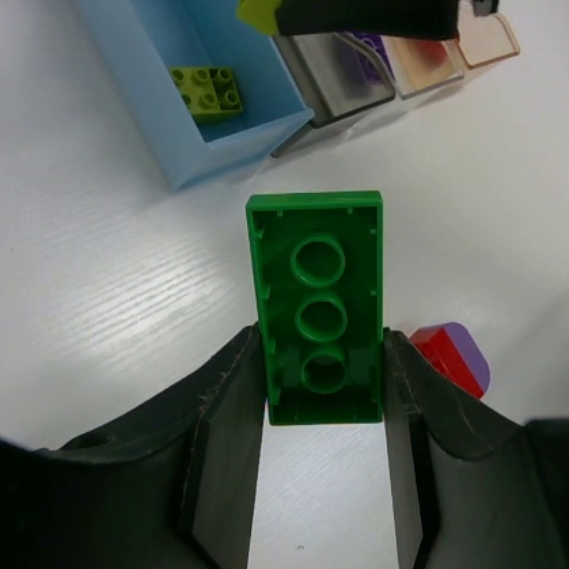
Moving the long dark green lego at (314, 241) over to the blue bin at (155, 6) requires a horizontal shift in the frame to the left.
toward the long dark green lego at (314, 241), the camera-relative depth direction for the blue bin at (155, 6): closer
